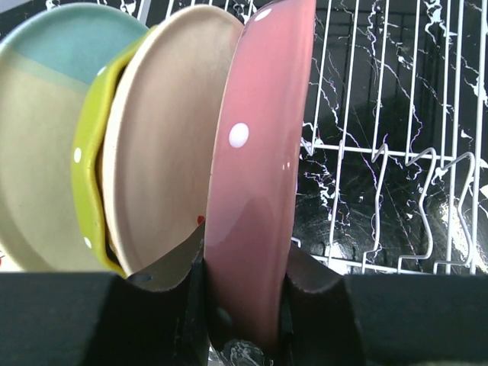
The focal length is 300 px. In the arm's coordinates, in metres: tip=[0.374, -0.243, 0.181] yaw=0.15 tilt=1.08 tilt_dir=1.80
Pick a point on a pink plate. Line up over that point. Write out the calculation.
Pink plate: at (259, 152)
Spot straight below the gripper: (241, 224)
Offset right in the image: about 0.016 m
Offset up in the image: about 0.011 m
Image right, in the arm's axes = (cos(yaw), sin(yaw)) = (cos(0.15), sin(0.15)) = (0.989, 0.149)
Image up, in the arm's axes = (-sin(yaw), cos(yaw)) = (-0.149, 0.989)
Move = offset right * image right + offset up * image up = 0.016 * (0.989, 0.149) + 0.011 * (-0.149, 0.989) = (0.014, 0.013) m
New position = tip + move = (0.374, -0.243) + (0.014, 0.013) = (0.388, -0.230) m
Length of the move = sqrt(0.014^2 + 0.013^2) = 0.019 m
Already lined up (within 0.02 m)? 0.019 < 0.02, so yes
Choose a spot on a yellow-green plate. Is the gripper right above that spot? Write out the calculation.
Yellow-green plate: at (88, 184)
Spot straight below the gripper: (241, 224)
Offset right in the image: about -0.071 m
Offset up in the image: about 0.017 m
Image right, in the arm's axes = (cos(yaw), sin(yaw)) = (cos(0.15), sin(0.15)) = (0.989, 0.149)
Image up, in the arm's axes = (-sin(yaw), cos(yaw)) = (-0.149, 0.989)
Move = offset right * image right + offset up * image up = -0.071 * (0.989, 0.149) + 0.017 * (-0.149, 0.989) = (-0.073, 0.006) m
New position = tip + move = (0.374, -0.243) + (-0.073, 0.006) = (0.301, -0.237) m
Length of the move = sqrt((-0.073)^2 + 0.006^2) = 0.073 m
Lined up (within 0.02 m)? 0.073 >= 0.02, so no
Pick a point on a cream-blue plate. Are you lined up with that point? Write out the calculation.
Cream-blue plate: at (46, 100)
Spot straight below the gripper: (241, 224)
Offset right in the image: about -0.113 m
Offset up in the image: about 0.070 m
Image right, in the arm's axes = (cos(yaw), sin(yaw)) = (cos(0.15), sin(0.15)) = (0.989, 0.149)
Image up, in the arm's axes = (-sin(yaw), cos(yaw)) = (-0.149, 0.989)
Move = offset right * image right + offset up * image up = -0.113 * (0.989, 0.149) + 0.070 * (-0.149, 0.989) = (-0.122, 0.052) m
New position = tip + move = (0.374, -0.243) + (-0.122, 0.052) = (0.252, -0.191) m
Length of the move = sqrt((-0.122)^2 + 0.052^2) = 0.133 m
Lined up (within 0.02 m)? 0.133 >= 0.02, so no
